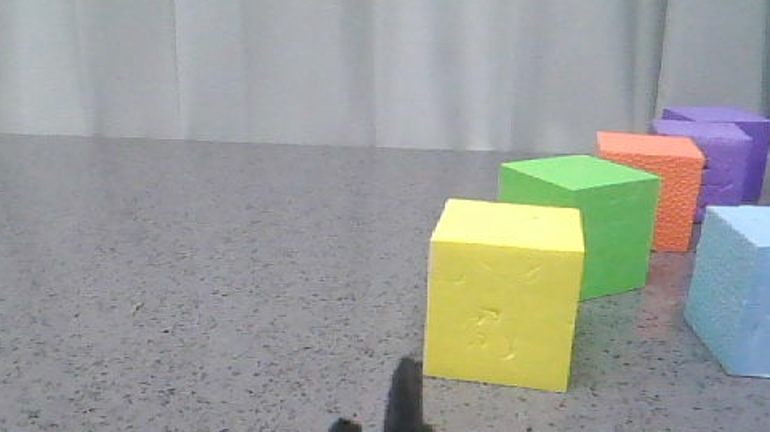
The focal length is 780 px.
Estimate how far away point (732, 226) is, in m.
0.341
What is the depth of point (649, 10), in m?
0.699
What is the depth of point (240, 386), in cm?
31.9
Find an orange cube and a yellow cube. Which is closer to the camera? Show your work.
Orange cube: at (674, 159), depth ≈ 46.3 cm
Yellow cube: at (505, 263), depth ≈ 30.5 cm
Compare the depths: 30.5 < 46.3
Answer: yellow cube
